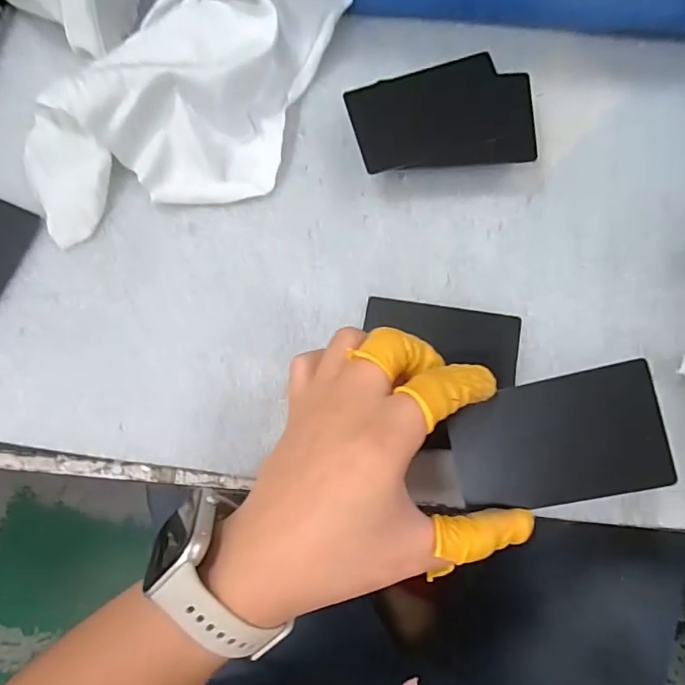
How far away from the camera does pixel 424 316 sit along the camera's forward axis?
293mm

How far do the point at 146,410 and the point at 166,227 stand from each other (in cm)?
10.9

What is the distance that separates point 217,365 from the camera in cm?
29.1

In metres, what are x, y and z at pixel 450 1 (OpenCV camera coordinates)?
(0.063, -0.192, 0.325)

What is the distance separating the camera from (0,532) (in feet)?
3.35

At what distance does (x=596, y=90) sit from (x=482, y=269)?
13.0 centimetres

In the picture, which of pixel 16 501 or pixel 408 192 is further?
pixel 16 501

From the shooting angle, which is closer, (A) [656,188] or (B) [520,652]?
(A) [656,188]

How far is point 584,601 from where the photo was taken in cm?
34.1

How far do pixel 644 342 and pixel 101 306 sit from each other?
0.989 feet

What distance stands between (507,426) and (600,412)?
3.9 cm

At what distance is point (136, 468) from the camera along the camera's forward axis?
0.932 feet

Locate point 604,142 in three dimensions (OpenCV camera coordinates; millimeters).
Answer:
(153, -113, 316)

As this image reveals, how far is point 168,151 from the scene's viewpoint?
1.038ft

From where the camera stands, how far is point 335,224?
312mm

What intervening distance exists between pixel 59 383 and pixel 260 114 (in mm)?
197

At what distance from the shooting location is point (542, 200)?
30.7cm

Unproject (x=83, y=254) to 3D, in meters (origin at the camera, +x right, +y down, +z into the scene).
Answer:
(-0.150, -0.049, 0.315)

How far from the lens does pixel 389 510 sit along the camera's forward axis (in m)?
0.18

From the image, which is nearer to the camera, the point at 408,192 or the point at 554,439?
the point at 554,439

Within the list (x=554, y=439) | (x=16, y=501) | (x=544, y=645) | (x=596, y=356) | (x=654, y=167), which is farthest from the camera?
(x=16, y=501)

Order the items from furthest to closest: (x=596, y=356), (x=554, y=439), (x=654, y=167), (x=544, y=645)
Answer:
(x=544, y=645) > (x=654, y=167) > (x=596, y=356) > (x=554, y=439)

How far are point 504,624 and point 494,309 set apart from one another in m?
0.24
